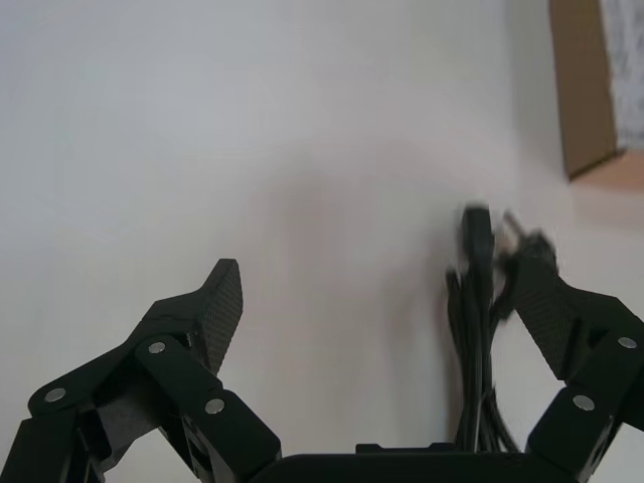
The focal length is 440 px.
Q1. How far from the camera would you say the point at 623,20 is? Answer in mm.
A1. about 333 mm

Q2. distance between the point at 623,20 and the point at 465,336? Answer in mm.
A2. about 298 mm

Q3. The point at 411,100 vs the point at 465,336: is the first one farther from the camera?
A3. yes

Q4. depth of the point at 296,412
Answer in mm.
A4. about 227 mm

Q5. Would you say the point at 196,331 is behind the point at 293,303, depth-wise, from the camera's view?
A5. no

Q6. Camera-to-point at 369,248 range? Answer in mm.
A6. about 258 mm

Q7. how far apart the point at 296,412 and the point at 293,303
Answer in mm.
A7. about 56 mm

